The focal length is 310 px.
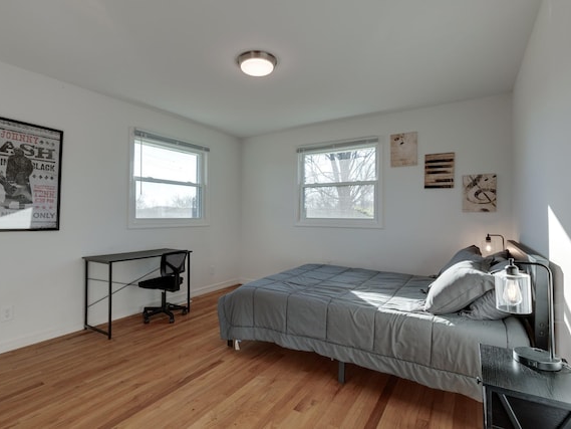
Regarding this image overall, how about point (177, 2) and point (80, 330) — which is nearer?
point (177, 2)

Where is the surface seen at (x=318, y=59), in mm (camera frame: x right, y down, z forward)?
(279, -1316, 2690)

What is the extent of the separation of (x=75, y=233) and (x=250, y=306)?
2.02 m

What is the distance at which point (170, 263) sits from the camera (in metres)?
3.50

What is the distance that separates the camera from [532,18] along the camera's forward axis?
2.18m

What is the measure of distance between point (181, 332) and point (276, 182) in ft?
8.66

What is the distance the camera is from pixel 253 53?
8.33 ft

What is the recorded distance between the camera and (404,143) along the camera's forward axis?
13.1ft

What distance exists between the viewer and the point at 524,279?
1.37 m

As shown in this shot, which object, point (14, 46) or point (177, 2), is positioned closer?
point (177, 2)

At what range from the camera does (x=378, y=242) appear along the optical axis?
415 cm

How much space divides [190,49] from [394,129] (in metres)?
2.68

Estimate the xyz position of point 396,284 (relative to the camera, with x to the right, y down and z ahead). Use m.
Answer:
(1.08, 0.68, 3.10)

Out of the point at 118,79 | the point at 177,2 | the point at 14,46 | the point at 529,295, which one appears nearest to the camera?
the point at 529,295

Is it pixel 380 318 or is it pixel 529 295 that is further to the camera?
pixel 380 318

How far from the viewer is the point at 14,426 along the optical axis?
1.76m

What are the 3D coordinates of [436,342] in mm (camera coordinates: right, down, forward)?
(940, 799, 2007)

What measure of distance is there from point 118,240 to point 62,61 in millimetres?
1868

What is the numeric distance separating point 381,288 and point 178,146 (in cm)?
316

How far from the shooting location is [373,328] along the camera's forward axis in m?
2.24

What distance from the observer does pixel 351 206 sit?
4.42 metres

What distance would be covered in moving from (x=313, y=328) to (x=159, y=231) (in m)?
2.53

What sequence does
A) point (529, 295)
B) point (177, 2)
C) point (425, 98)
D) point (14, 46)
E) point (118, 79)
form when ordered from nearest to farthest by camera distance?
point (529, 295)
point (177, 2)
point (14, 46)
point (118, 79)
point (425, 98)
